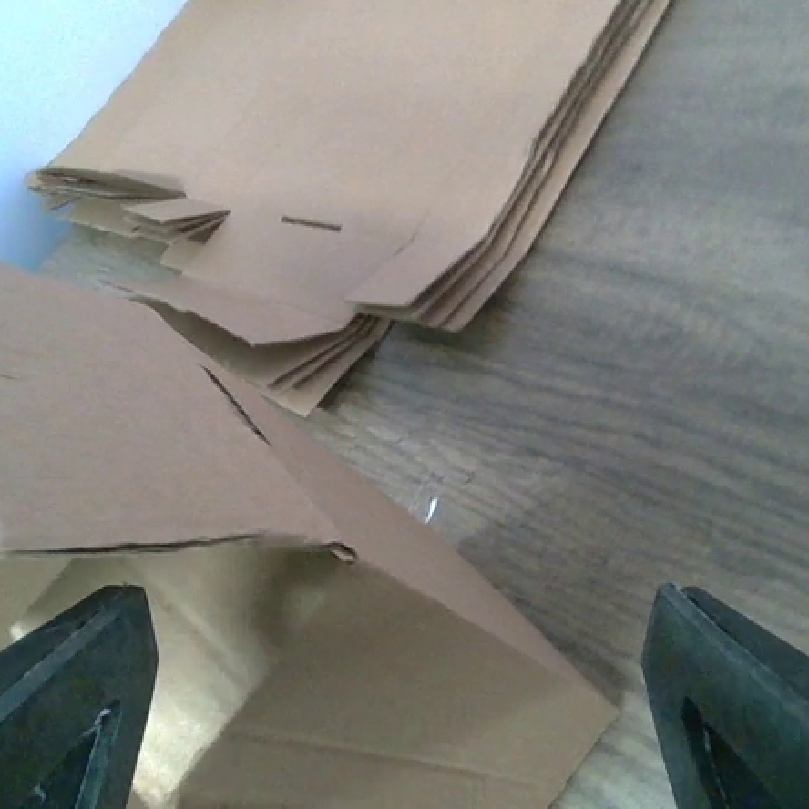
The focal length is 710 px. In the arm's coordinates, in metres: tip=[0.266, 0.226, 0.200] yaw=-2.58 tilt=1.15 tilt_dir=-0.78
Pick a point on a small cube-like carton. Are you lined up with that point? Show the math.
Small cube-like carton: pixel (24, 445)
Where the gripper would land if lowered straight down: (661, 795)
Error right in the picture ≈ -0.037 m
Error up in the picture ≈ 0.017 m
Picture right, in the arm's axes = (cos(yaw), sin(yaw)) = (cos(-2.58), sin(-2.58)) = (-0.846, -0.533)
Picture up, in the arm's axes = (-sin(yaw), cos(yaw)) = (0.533, -0.846)
Move = error right × picture right + error up × picture up = -0.037 × (-0.846, -0.533) + 0.017 × (0.533, -0.846) = (0.040, 0.005) m
Goal = tip + move = (0.266, 0.226) + (0.040, 0.005) = (0.306, 0.231) m
Distance to move = √(0.040² + 0.005²) = 0.040 m
Lined up (within 0.02 m)? 0.040 ≥ 0.02, so no
